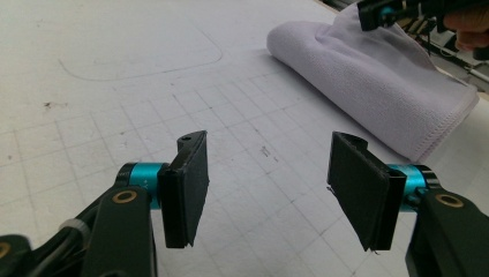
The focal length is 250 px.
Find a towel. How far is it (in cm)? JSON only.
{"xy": [370, 69], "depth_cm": 22.6}
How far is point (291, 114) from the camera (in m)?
0.220
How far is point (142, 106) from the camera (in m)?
0.183
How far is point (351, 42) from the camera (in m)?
0.261
